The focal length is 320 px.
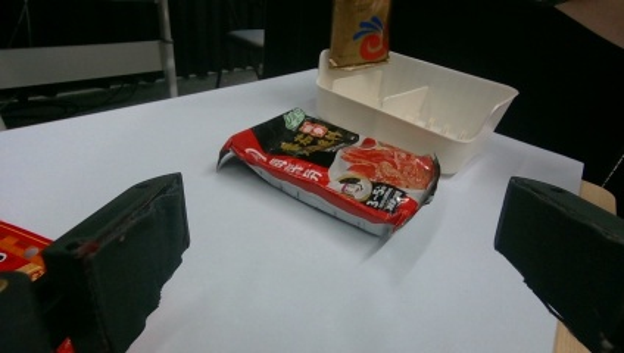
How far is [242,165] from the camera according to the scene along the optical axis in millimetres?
340

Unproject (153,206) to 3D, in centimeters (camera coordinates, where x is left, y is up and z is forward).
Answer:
(3.4, -0.6, 6.9)

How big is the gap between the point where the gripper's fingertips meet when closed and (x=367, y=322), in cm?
12.9

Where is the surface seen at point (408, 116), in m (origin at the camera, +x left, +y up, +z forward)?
(-0.137, 0.086, 0.456)

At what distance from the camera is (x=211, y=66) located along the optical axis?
247.4 cm

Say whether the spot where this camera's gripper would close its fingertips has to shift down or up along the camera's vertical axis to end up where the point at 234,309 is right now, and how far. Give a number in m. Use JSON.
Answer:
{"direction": "down", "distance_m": 0.076}

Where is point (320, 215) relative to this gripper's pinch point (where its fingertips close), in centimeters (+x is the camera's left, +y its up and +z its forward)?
(0.3, -2.7, 17.4)

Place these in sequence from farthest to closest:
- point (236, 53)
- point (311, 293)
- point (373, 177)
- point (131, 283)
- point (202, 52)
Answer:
point (236, 53), point (202, 52), point (373, 177), point (311, 293), point (131, 283)

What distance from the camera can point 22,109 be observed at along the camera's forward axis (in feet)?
5.316

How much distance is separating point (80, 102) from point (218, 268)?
6.740 ft

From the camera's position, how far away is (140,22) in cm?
182.4

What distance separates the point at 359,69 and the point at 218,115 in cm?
20.9

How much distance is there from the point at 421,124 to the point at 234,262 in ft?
1.212

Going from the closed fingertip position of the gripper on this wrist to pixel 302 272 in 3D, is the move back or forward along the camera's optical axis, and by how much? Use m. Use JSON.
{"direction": "forward", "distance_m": 0.118}

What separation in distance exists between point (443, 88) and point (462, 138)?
7.7 cm

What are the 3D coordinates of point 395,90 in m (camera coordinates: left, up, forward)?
(-0.130, 0.136, 0.501)

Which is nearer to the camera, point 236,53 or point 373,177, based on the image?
point 373,177

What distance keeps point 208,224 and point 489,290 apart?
0.738 feet

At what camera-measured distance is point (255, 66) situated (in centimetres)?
264.5

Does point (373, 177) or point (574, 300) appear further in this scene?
point (373, 177)

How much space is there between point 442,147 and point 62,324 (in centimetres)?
35.7

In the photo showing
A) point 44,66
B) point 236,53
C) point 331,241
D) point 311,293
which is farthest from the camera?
point 236,53

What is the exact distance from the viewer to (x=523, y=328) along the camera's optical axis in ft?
0.712

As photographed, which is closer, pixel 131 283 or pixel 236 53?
pixel 131 283

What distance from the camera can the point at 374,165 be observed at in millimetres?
300

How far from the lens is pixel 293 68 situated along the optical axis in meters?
1.568

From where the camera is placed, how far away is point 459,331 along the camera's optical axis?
8.20 inches
